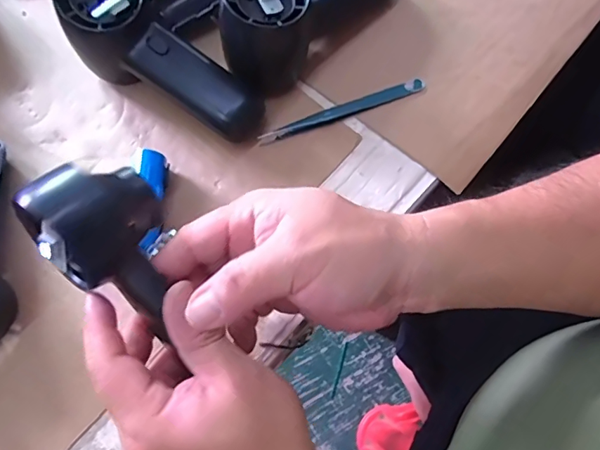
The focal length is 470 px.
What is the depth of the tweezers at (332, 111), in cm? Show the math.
Opposite edges: (258, 142), (424, 82)
True span across the view ≈ 13.1 cm
Apparent span = sqrt((424 - 258)^2 + (142 - 82)^2) = 177 px
Depth = focal length * true span / apparent span = 470 * 13.1 / 177 = 34.8 cm
